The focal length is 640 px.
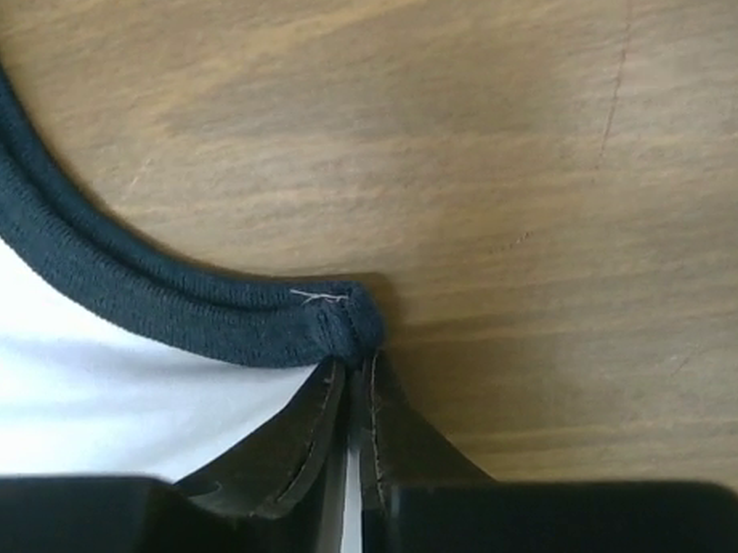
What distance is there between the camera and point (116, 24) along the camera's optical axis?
14.5cm

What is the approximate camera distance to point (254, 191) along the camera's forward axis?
0.484ft

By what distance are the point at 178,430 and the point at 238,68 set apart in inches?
3.64

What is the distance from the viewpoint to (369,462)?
0.083 meters

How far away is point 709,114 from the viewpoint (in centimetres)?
12.6

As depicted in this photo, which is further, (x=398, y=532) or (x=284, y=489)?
(x=284, y=489)

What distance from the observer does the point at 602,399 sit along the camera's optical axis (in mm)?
142

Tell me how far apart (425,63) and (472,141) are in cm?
1.9

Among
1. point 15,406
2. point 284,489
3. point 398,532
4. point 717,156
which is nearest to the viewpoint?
point 398,532

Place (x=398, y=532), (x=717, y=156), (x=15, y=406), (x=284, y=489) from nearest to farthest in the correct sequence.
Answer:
(x=398, y=532) → (x=284, y=489) → (x=717, y=156) → (x=15, y=406)

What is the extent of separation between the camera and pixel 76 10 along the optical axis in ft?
0.480

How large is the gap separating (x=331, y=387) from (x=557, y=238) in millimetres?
59

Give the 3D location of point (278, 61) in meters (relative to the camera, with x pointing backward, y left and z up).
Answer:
(-0.140, 0.020, 0.047)

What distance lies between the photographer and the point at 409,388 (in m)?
0.151

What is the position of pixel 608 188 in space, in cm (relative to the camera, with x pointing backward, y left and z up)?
(-13.3, -5.1, 1.9)

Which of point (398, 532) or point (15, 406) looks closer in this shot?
point (398, 532)

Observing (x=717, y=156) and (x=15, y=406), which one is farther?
(x=15, y=406)

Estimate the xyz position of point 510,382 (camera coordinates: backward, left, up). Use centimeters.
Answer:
(-14.6, -3.3, -2.4)

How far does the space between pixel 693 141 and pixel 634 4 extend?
0.099 feet

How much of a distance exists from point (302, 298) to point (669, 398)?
3.40 inches

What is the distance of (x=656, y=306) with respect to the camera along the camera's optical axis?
0.446 feet

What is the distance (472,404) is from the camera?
0.149 metres
